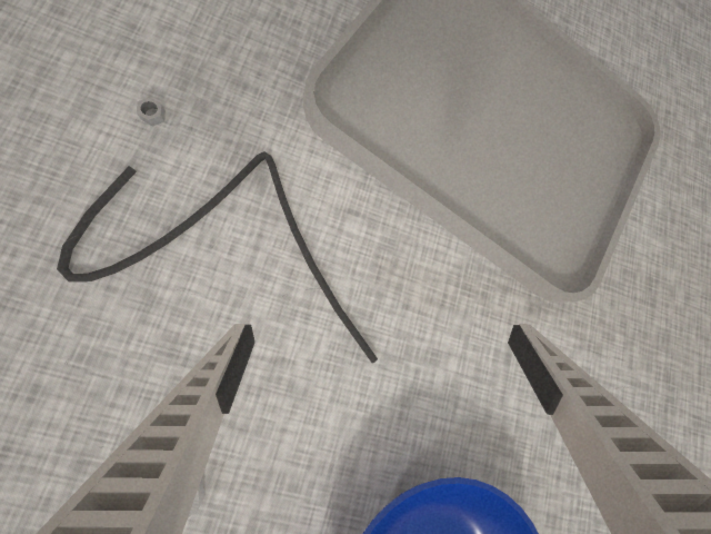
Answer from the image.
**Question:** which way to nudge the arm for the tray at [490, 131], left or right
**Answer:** right

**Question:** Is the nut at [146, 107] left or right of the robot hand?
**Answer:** left

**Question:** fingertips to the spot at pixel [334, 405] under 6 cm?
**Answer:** nope

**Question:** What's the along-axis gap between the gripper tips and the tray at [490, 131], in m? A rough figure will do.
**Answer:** approx. 0.17 m

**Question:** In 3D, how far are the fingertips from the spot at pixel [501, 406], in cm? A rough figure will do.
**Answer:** approx. 14 cm

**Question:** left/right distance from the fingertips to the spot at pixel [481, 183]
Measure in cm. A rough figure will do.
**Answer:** right 8 cm

